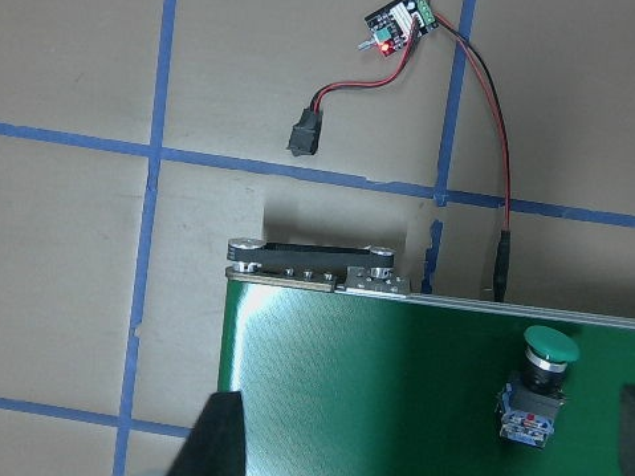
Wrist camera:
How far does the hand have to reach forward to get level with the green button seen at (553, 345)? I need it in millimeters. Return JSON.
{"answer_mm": 256}
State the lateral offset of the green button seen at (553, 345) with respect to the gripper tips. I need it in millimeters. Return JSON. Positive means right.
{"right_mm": 106}
